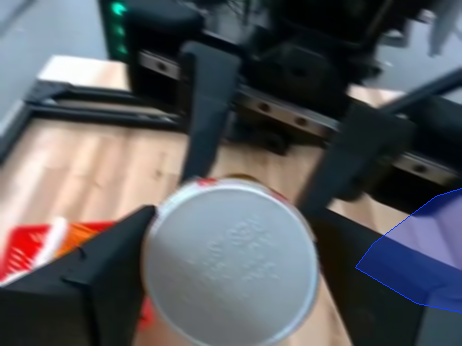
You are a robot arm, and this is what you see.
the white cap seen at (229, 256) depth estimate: 3.2 inches
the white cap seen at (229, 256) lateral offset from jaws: 0.2 inches left
